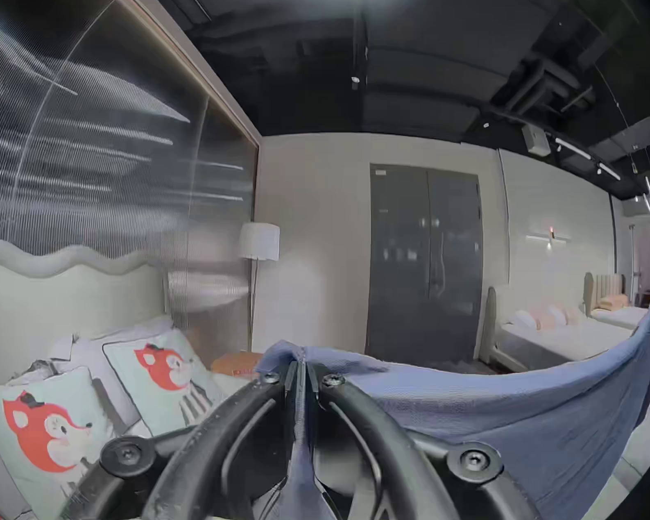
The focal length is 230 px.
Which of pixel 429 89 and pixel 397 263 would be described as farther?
pixel 397 263

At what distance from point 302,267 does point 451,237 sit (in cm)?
180.9

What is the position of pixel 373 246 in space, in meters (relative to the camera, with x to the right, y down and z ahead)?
(0.553, -0.149, 2.608)

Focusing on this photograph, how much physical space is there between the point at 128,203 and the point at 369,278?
2.33 meters

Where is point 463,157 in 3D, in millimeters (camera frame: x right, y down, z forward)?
(1815, -1324, 2534)

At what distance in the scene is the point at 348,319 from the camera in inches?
102.08

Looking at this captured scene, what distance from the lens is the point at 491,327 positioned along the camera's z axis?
230.3cm

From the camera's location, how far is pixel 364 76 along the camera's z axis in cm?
167.5

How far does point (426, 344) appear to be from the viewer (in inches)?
100.09

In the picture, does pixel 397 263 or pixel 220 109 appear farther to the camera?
pixel 397 263

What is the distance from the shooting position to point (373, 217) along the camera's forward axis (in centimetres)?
261.5

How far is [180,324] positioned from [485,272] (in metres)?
3.23

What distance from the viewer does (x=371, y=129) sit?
8.516 feet

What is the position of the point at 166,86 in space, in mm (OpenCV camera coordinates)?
(-1012, -1172, 1011)

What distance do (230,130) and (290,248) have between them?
1460 mm

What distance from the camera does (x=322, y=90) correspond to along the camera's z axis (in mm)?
2302

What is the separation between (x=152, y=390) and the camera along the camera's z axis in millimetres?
550

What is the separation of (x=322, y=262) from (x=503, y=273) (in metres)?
2.34

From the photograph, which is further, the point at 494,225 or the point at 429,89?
the point at 494,225

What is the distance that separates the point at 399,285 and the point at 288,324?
4.429 ft

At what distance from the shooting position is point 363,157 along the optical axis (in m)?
2.64
